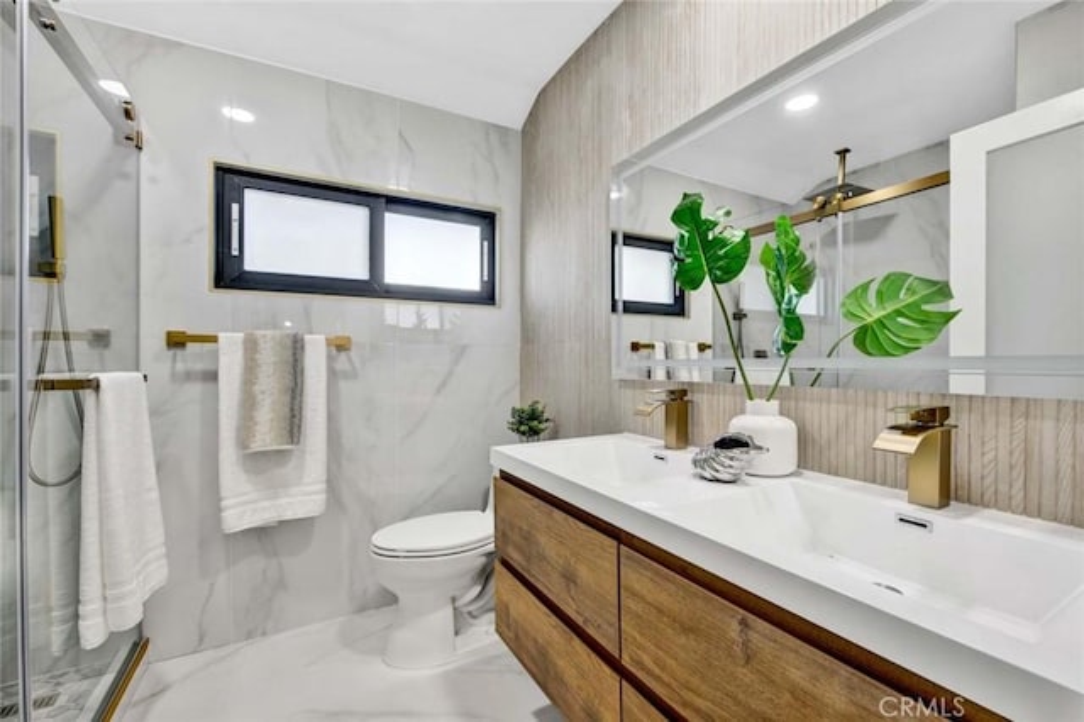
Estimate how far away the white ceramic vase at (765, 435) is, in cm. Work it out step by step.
Edge pixels: (762, 399), (762, 477)
Actual size ≈ 16.8 cm
Size in pixels = 477 - 399 = 78 px
Focal length ≈ 470 px
Depth = focal length · actual size / size in pixels = 470 · 16.8 / 78 = 101.2 cm
